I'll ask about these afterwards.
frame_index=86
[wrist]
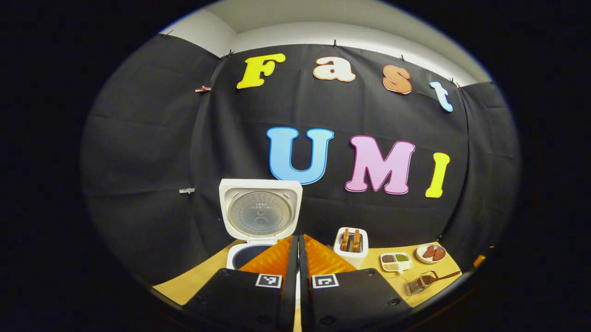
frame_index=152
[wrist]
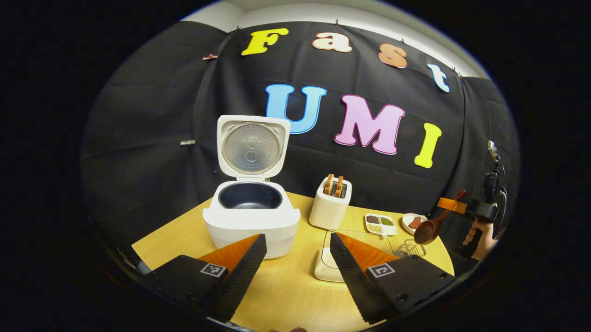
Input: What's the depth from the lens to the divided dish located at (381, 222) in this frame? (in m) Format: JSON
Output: {"result_m": 0.550}
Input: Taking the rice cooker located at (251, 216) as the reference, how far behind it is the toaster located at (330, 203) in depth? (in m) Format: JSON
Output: {"result_m": 0.189}
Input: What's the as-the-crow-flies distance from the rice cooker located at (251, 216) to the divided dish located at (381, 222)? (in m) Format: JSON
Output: {"result_m": 0.570}
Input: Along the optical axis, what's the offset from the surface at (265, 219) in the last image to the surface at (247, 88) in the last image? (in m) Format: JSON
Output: {"result_m": 0.450}
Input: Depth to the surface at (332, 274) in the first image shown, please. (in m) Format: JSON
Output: {"result_m": 0.065}
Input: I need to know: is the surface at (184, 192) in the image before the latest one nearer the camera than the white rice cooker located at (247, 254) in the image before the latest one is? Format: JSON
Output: {"result": false}
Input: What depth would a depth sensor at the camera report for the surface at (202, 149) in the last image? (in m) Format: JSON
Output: {"result_m": 0.856}
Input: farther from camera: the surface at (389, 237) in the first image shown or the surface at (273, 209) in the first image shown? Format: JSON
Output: {"result": "surface at (389, 237) in the first image shown"}
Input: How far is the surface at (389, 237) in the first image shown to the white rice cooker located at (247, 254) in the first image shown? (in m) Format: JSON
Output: {"result_m": 0.719}
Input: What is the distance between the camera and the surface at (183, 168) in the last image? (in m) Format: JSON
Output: {"result_m": 0.780}
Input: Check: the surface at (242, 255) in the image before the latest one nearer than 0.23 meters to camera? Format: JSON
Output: {"result": false}
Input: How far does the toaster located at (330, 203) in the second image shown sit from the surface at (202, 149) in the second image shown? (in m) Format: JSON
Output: {"result_m": 0.886}
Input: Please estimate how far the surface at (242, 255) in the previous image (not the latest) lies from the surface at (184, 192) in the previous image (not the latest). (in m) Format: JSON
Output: {"result_m": 0.623}
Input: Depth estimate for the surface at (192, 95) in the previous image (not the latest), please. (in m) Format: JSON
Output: {"result_m": 0.668}
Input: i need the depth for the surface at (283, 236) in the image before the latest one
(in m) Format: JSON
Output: {"result_m": 0.465}
